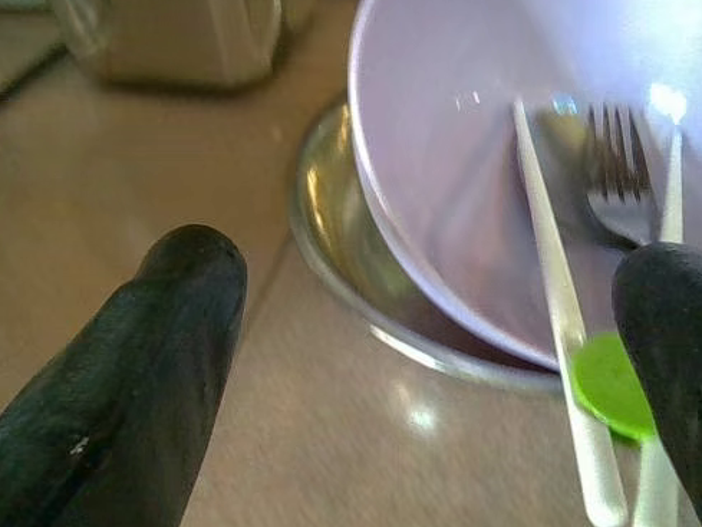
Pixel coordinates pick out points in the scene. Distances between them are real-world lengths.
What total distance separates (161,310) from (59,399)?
17 millimetres

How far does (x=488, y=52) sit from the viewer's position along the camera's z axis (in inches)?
7.87

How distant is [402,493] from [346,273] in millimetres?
69

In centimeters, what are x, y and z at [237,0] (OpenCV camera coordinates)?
(-5.2, -12.1, 26.6)

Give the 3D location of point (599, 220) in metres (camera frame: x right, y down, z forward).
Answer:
(0.082, -0.014, 0.186)

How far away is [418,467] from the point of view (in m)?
0.169

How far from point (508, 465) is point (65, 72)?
1.035 feet

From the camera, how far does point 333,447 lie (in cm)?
17.6

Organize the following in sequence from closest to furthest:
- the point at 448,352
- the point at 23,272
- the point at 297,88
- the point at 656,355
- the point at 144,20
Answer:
the point at 656,355
the point at 448,352
the point at 23,272
the point at 144,20
the point at 297,88

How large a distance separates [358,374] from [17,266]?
0.475 feet

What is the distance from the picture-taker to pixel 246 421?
184mm

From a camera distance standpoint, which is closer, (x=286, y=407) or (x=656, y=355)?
(x=656, y=355)

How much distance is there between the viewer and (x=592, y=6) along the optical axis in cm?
19.5

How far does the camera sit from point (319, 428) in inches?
7.09

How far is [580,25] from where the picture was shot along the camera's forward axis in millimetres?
200

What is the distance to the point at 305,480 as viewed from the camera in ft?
0.558

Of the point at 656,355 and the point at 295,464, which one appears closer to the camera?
the point at 656,355
